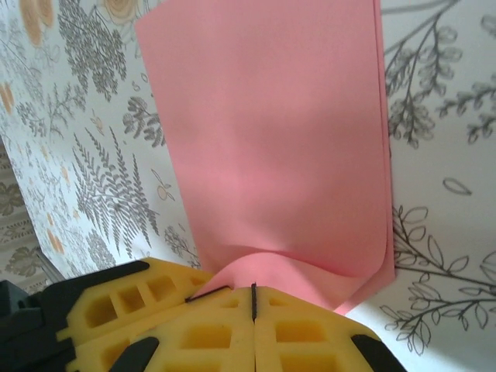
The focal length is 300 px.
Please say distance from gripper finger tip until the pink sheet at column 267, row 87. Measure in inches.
The pink sheet at column 267, row 87 is 2.6 inches away.
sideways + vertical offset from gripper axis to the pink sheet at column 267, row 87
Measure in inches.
It's 0.2 inches right and 2.4 inches up in the gripper's frame.
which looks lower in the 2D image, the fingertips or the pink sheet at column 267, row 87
The fingertips are lower in the 2D image.
